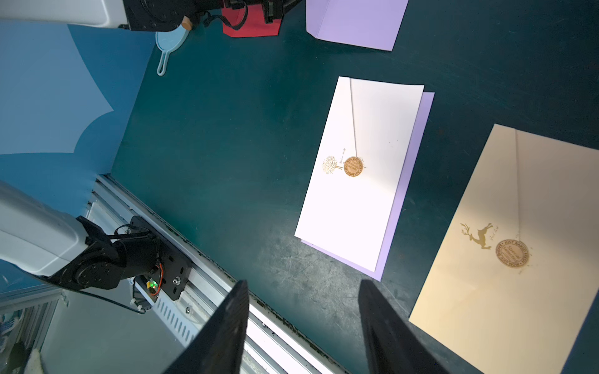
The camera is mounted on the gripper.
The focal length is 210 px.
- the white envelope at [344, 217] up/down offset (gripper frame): 84 millimeters down
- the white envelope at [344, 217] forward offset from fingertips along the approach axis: 165 millimeters
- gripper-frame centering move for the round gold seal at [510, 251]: 209 millimeters to the right; 70 millimeters down
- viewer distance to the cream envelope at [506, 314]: 204 millimeters
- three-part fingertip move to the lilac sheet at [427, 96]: 156 millimeters to the right; 52 millimeters up; 212 millimeters forward
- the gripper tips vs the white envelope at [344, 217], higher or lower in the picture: lower
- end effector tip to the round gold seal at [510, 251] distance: 240 millimeters
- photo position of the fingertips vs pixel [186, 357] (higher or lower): higher
